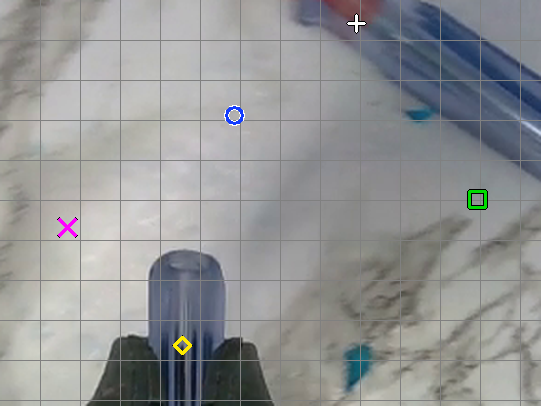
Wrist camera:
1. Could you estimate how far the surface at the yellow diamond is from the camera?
5.2 inches
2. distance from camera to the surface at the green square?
7.3 inches
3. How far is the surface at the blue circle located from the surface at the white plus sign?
1.6 inches
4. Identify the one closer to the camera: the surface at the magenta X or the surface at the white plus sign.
the surface at the white plus sign
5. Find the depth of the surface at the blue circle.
7.5 inches
